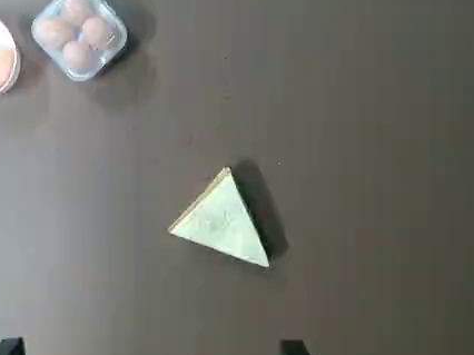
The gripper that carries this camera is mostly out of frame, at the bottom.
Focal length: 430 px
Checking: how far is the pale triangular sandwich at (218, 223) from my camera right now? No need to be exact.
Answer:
58 cm
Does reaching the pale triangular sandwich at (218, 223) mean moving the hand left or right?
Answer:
right
